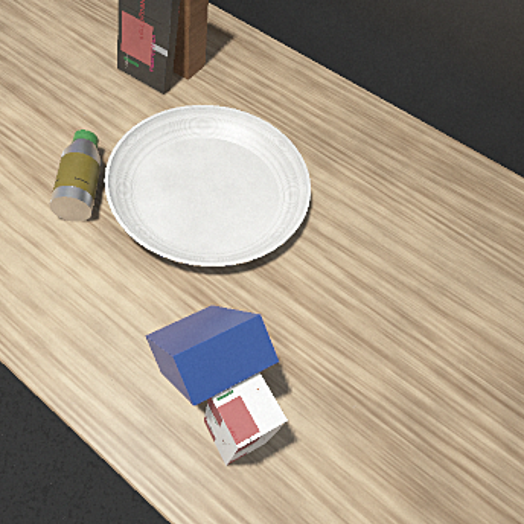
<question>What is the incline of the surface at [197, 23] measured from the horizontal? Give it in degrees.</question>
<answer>90°</answer>
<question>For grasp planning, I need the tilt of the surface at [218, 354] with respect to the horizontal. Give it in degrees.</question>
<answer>31°</answer>
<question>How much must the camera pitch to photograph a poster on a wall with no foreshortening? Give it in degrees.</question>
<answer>58°</answer>
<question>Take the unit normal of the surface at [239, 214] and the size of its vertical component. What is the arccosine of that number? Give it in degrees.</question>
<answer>0°</answer>
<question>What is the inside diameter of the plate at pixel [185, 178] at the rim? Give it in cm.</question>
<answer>23 centimeters</answer>
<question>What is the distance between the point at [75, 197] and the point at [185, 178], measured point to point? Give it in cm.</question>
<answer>14 centimeters</answer>
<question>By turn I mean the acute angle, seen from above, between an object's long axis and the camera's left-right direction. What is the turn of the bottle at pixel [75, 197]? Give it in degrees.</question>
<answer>89°</answer>
